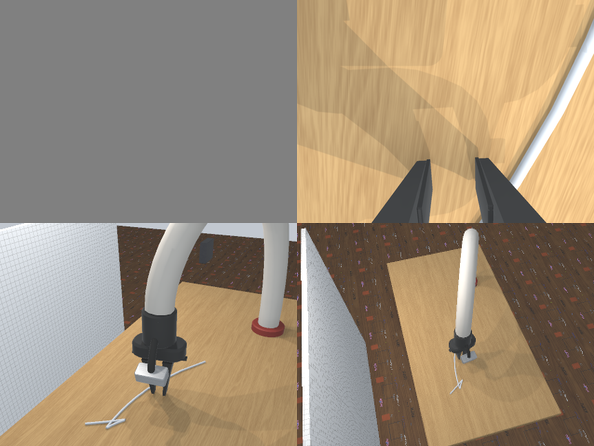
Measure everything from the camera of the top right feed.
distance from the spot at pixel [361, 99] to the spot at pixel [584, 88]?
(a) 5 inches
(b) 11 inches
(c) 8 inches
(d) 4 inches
(d)
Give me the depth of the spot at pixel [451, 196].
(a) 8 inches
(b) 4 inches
(b)
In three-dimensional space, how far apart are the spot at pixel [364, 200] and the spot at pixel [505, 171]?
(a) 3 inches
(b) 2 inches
(a)
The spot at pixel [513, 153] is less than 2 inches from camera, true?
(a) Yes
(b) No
(b)
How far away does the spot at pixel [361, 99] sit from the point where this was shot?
3 inches
